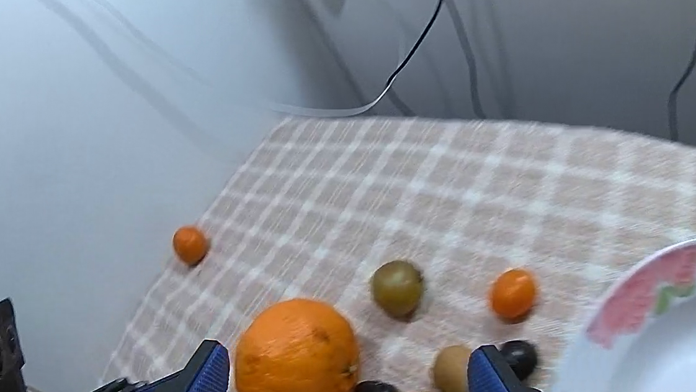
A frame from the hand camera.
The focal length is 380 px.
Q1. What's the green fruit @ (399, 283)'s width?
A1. 31 mm.

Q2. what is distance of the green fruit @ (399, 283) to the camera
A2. 215 mm.

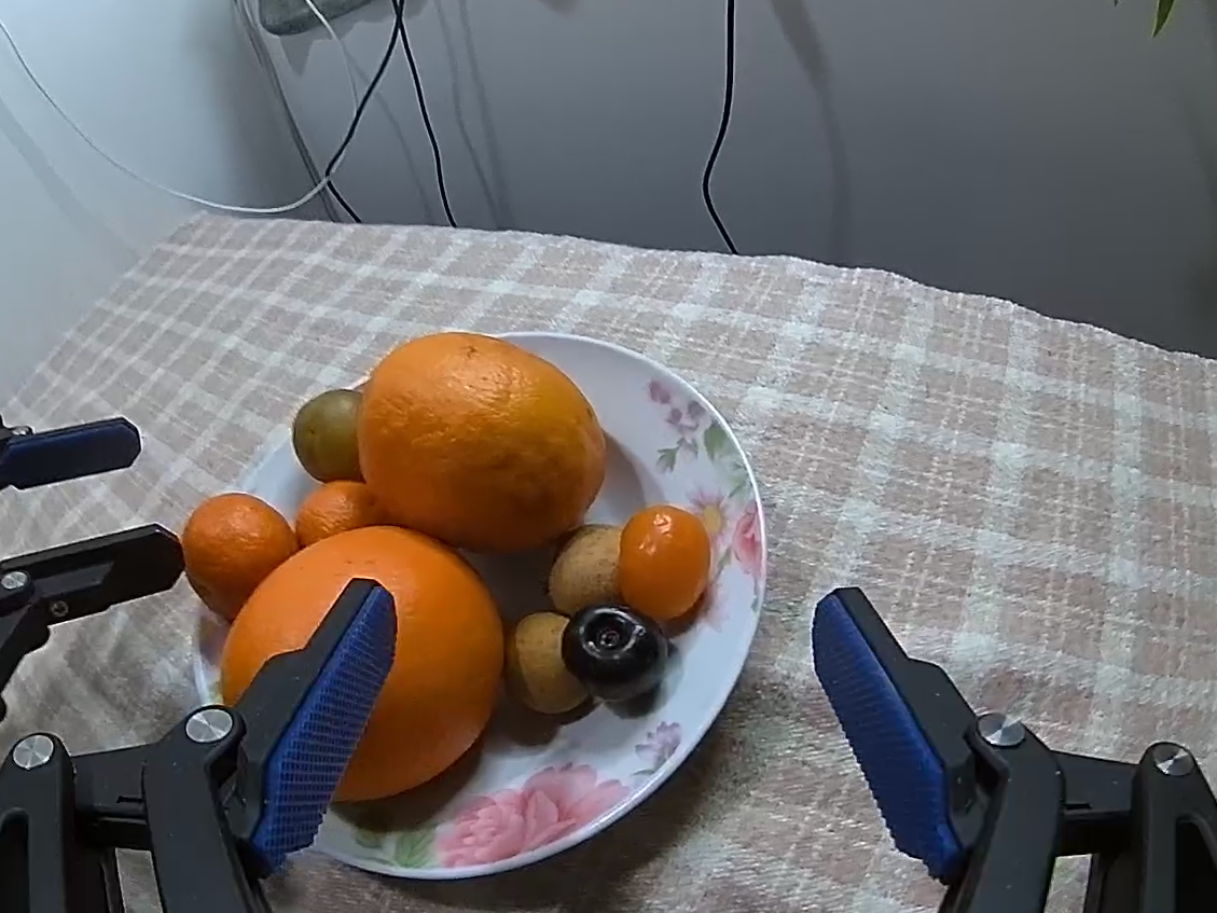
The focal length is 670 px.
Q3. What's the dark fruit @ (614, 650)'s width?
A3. 24 mm.

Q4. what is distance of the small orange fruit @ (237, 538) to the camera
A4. 169 mm.

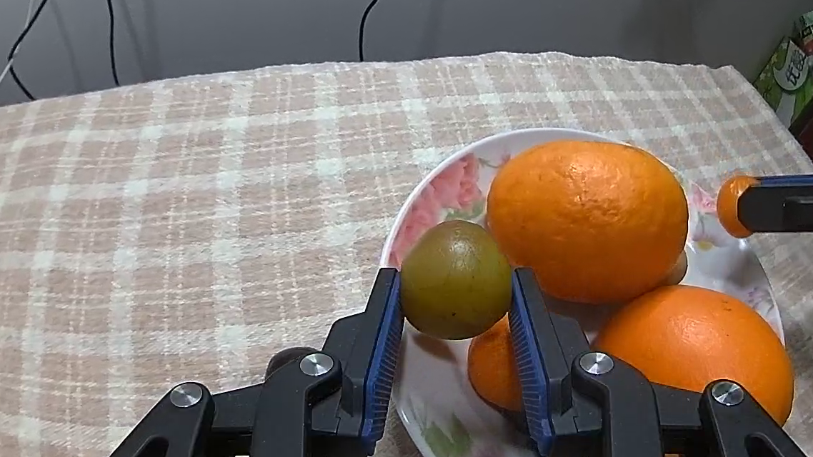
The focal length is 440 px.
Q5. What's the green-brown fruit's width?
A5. 29 mm.

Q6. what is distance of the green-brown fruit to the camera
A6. 107 mm.

